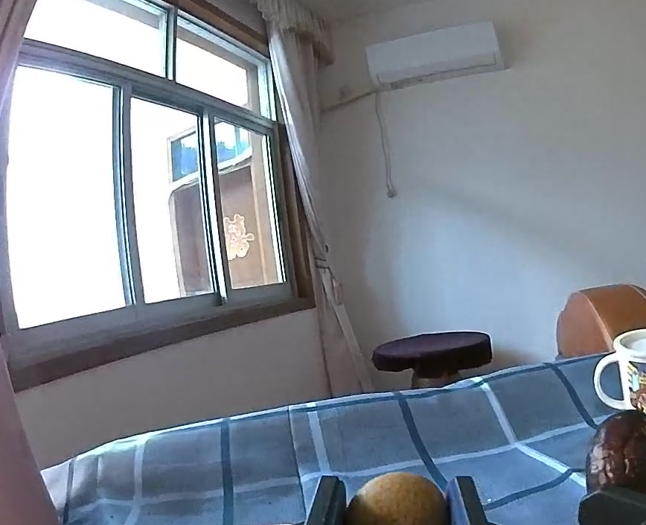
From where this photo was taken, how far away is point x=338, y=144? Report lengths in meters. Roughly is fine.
The depth of point x=338, y=144 is 2.90 meters.
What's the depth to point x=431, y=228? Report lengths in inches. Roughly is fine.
The camera sees point x=431, y=228 at a depth of 105 inches.
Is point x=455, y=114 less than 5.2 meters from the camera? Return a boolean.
True
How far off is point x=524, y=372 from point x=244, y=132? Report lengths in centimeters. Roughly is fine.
The estimated distance from point x=524, y=372 to point x=244, y=132 is 224 centimeters.
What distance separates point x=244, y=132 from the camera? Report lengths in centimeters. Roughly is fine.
Measured from the camera, point x=244, y=132 is 246 centimeters away.
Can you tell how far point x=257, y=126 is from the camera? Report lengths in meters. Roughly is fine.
The distance from the camera to point x=257, y=126 is 2.46 meters.
